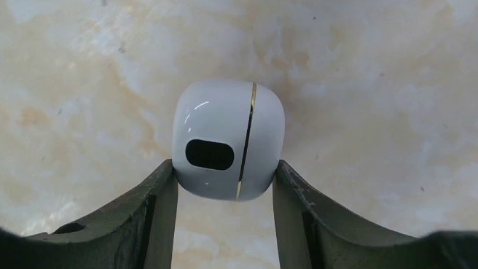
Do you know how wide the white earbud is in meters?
approximately 0.042m
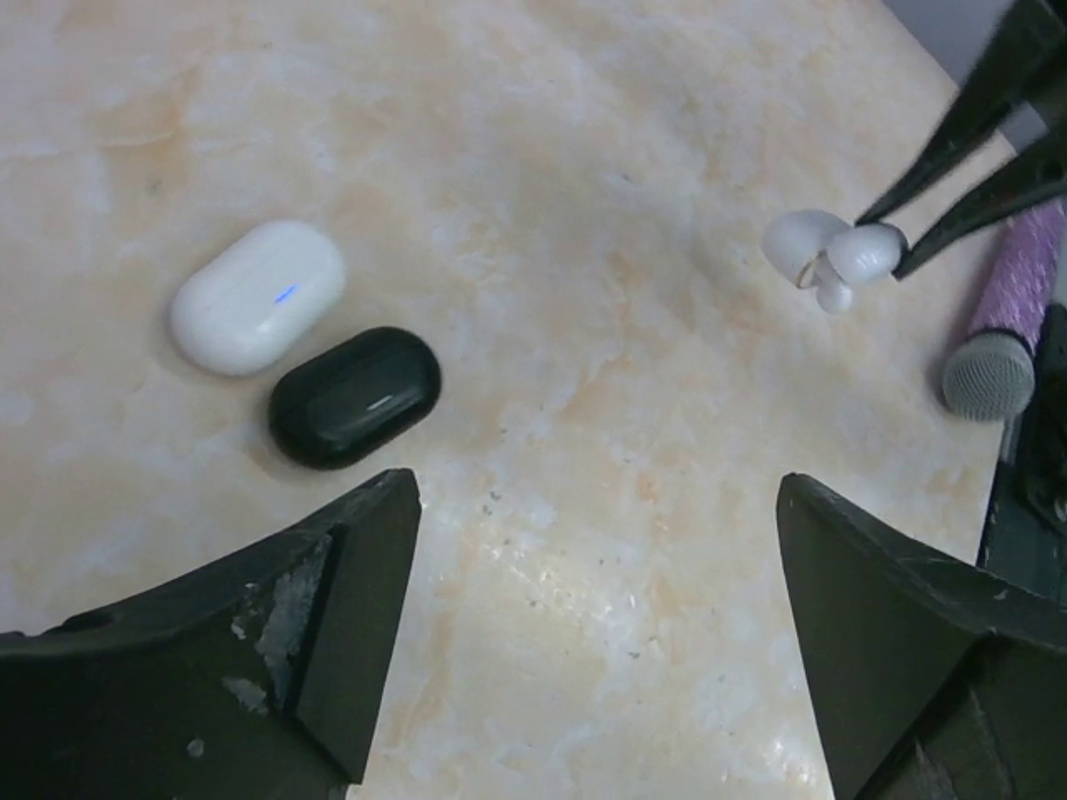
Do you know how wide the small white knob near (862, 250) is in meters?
approximately 0.022m
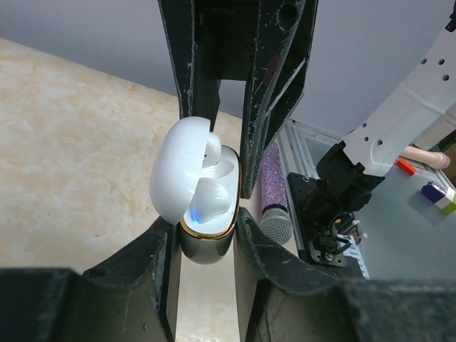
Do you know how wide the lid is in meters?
approximately 0.018m
